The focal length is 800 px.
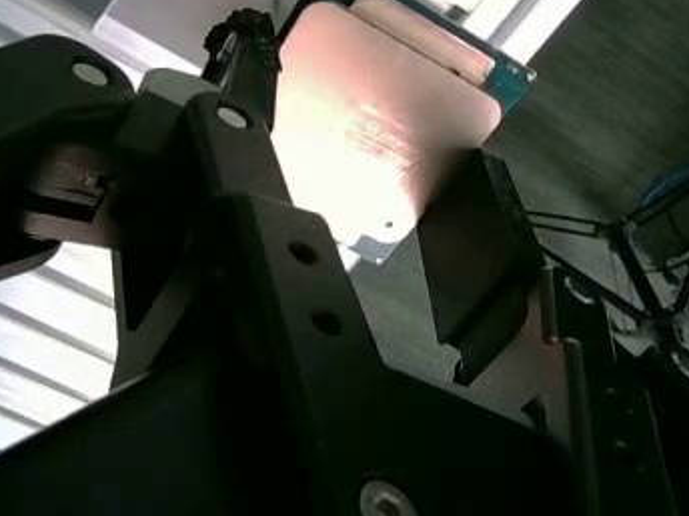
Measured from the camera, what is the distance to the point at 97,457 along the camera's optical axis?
0.066 meters

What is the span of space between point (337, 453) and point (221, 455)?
0.011 metres

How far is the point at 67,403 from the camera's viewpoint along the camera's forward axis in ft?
1.614

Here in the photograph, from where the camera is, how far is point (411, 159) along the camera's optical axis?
15.7 centimetres

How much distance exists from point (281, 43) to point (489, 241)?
0.169 ft

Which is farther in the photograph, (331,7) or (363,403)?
(331,7)

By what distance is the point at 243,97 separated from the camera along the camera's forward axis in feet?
0.408

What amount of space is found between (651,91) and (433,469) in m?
1.331

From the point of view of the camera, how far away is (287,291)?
0.270ft

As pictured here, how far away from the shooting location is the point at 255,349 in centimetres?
7.9

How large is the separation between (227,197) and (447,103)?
6.9cm

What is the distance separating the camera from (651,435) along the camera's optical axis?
3.76 inches

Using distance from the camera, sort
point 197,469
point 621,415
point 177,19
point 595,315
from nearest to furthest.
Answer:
1. point 197,469
2. point 621,415
3. point 595,315
4. point 177,19

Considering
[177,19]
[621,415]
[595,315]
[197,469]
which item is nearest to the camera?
[197,469]

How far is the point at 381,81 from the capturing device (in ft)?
0.478

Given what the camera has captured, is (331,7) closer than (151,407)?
No

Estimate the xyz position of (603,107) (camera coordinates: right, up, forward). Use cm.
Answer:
(42.3, 24.8, 129.6)

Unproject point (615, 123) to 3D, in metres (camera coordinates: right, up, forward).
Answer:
(0.449, 0.225, 1.316)

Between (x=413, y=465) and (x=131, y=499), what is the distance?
2.4 cm

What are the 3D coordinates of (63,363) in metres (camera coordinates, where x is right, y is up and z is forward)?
(-0.167, -0.062, 0.471)

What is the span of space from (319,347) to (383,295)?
1.481m

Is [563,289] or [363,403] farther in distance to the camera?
[563,289]

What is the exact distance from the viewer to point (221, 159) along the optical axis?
3.95 inches
